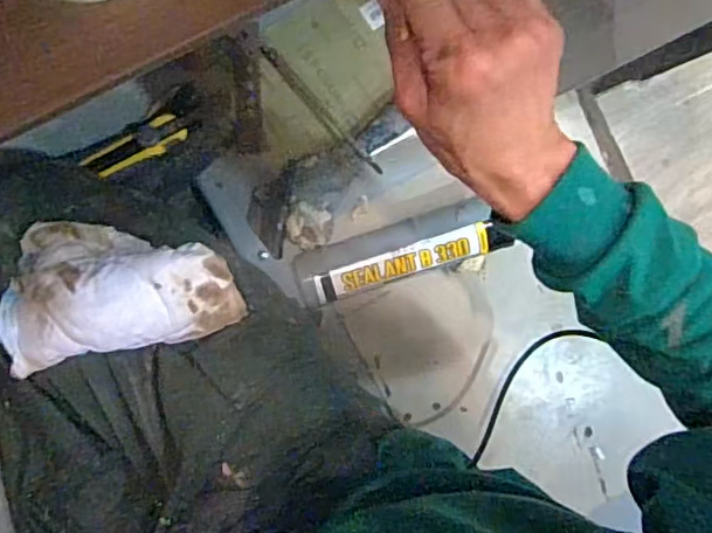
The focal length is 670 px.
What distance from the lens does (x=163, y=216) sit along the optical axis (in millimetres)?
602

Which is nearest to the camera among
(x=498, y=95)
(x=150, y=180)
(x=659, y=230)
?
(x=498, y=95)

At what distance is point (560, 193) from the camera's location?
1.173ft

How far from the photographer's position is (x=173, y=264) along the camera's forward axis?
453mm

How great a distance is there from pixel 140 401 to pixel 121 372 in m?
0.027

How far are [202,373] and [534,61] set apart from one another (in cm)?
31.4

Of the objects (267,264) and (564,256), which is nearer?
(564,256)

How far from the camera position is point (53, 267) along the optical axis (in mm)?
458

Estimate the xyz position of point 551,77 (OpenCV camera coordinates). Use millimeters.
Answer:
(98, -95, 339)

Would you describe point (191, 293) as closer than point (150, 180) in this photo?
Yes

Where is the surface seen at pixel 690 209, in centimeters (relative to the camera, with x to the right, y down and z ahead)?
(33.5, -5.7, 67.7)

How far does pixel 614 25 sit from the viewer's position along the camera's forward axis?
0.488m

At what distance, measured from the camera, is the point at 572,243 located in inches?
14.30

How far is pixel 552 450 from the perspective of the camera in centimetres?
68.9

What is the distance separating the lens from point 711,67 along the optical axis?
68.3 cm

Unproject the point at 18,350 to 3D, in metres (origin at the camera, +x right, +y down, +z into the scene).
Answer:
(-0.246, 0.061, 0.479)

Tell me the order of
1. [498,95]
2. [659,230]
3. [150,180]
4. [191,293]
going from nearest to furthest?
[498,95] < [659,230] < [191,293] < [150,180]

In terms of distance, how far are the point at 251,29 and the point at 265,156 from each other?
11.6 cm

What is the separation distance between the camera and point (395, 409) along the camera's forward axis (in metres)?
0.653

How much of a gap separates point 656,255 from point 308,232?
33.1 cm

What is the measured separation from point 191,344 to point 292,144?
0.237 metres

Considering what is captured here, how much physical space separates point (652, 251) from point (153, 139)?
17.04 inches

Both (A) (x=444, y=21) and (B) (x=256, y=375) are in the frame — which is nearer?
(A) (x=444, y=21)
